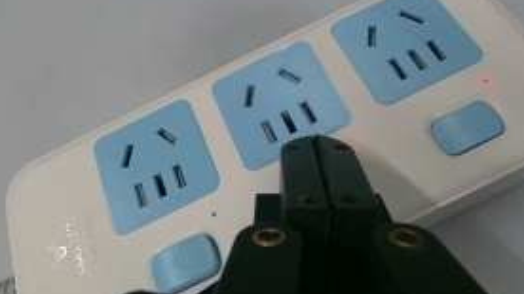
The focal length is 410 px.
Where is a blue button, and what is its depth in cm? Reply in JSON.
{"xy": [471, 126], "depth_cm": 11.2}
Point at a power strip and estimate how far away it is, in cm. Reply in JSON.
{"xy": [418, 78], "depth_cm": 12.0}
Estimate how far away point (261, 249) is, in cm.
6.8
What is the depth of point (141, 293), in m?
0.062
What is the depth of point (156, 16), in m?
0.189
